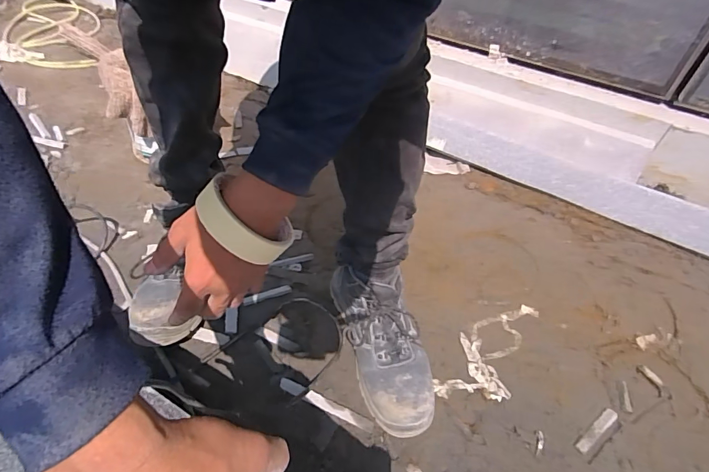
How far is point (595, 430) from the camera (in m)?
0.624
